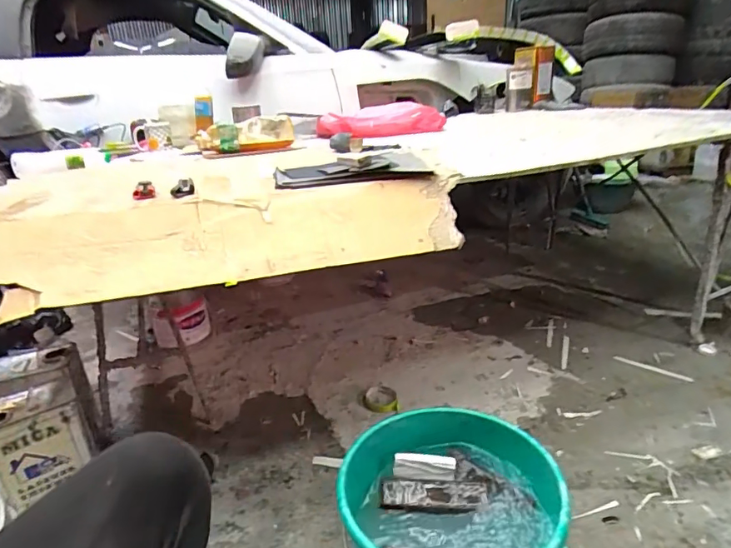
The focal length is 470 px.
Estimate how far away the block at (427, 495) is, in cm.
66.0
